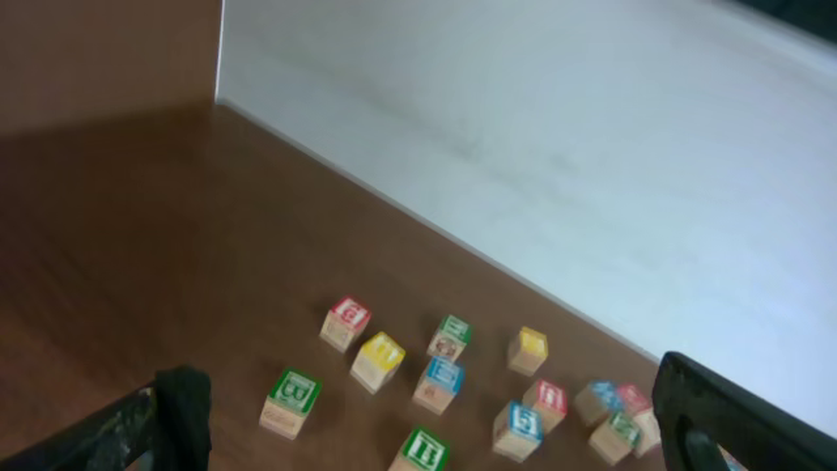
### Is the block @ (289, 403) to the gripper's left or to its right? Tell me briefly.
Going by the photo, left.

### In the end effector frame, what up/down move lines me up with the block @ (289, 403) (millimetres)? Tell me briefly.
Target offset 165 millimeters down.

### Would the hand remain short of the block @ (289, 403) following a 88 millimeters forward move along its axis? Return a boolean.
true

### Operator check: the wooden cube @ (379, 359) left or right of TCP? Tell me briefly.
Left, as far as I can tell.

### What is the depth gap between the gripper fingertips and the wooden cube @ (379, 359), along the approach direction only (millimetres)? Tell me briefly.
The wooden cube @ (379, 359) is 207 millimeters ahead.

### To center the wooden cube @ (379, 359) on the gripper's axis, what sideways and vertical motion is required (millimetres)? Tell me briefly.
The gripper should go 34 millimeters left and 180 millimeters down.

